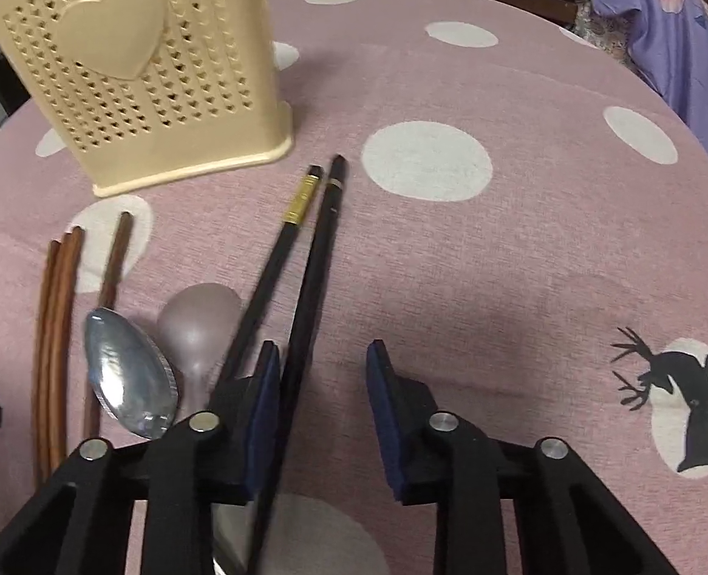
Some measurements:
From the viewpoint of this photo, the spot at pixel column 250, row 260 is 16.4 centimetres away.
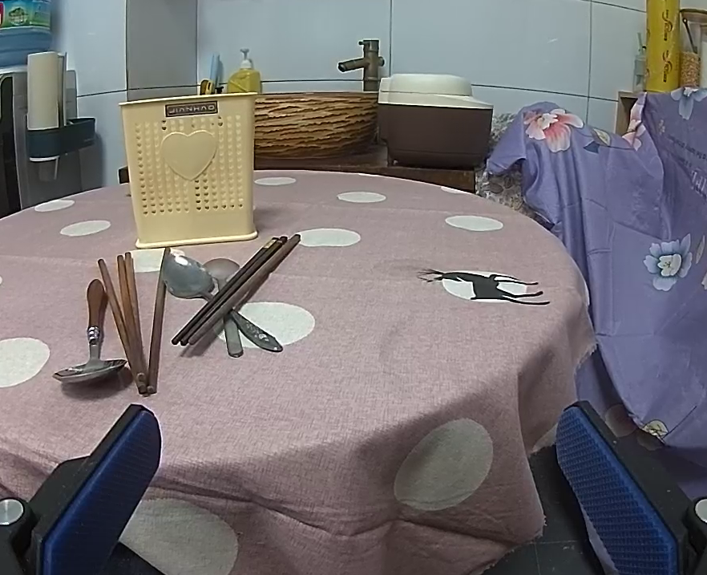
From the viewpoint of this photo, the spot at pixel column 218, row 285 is 39.9 centimetres away.
